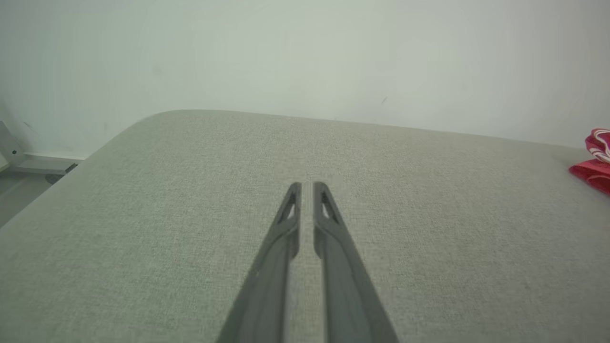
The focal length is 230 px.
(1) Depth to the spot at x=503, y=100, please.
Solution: 58.8cm.
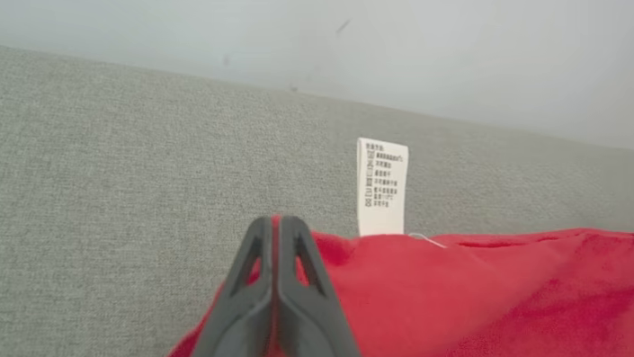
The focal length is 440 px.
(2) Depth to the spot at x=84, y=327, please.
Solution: 14.8cm.
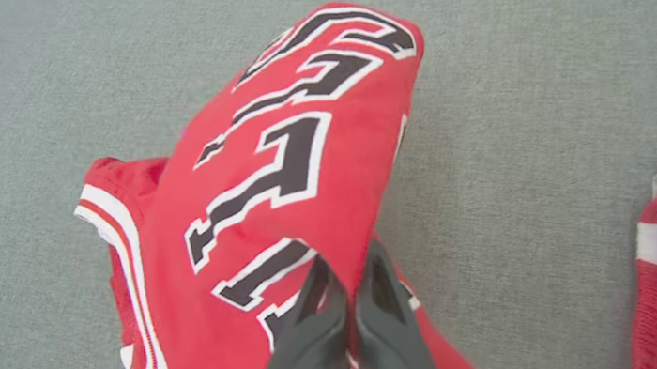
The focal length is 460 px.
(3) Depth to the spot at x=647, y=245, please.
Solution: 18.3cm.
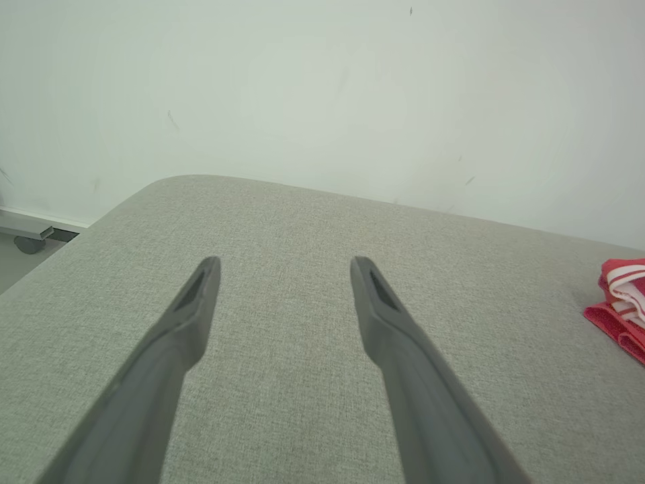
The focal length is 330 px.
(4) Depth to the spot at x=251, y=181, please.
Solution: 45.9cm.
